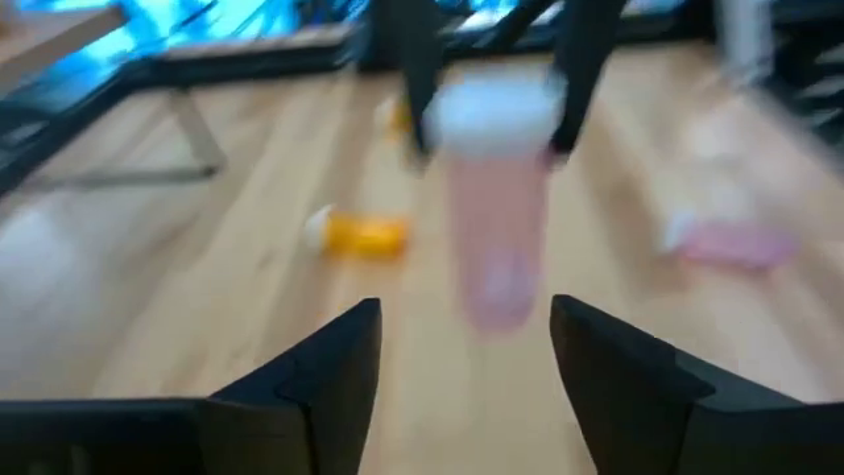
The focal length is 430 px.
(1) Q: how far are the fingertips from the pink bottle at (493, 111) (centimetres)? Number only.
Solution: 5.3
